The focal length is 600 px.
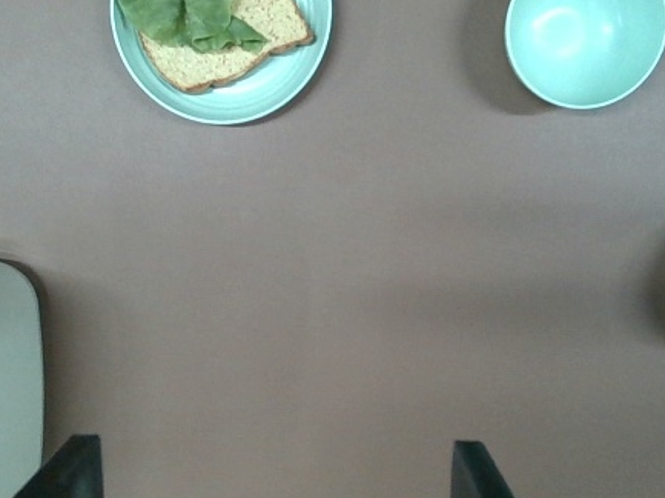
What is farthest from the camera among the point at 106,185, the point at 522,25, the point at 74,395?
the point at 74,395

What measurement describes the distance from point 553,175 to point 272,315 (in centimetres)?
30.6

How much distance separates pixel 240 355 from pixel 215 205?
15.6 cm

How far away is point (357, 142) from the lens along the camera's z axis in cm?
57.0

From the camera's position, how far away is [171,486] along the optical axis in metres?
0.634

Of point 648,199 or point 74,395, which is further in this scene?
point 74,395

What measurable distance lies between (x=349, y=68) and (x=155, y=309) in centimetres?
30.5

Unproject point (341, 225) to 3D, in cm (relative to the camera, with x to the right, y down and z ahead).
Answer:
(0.9, -2.3, 58.4)

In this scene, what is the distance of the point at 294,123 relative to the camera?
0.567 meters

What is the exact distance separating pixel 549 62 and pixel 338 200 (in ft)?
0.760

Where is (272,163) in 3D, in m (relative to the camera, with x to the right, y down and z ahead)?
(-0.058, -0.082, 0.574)

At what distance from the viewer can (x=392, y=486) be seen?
631 millimetres

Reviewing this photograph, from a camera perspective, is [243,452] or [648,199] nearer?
[648,199]

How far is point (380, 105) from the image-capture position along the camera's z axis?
56.4 cm

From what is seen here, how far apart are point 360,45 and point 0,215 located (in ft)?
1.286

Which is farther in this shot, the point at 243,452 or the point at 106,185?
the point at 243,452

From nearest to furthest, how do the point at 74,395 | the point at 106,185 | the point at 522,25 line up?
the point at 522,25, the point at 106,185, the point at 74,395

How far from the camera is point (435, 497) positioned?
2.078 ft

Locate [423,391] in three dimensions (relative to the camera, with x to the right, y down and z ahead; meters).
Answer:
(0.092, 0.146, 0.613)

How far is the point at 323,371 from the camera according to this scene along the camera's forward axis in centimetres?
61.0

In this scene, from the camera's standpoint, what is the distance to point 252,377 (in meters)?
0.612

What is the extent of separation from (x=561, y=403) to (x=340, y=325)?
241 millimetres

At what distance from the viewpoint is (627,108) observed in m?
0.564
